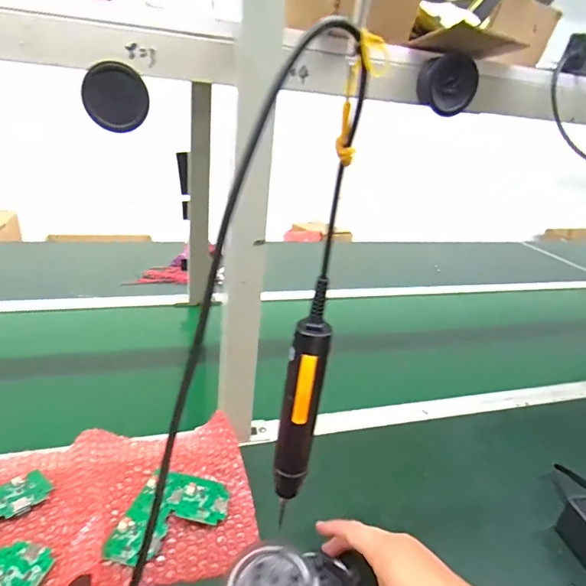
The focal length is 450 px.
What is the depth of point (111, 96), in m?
0.430
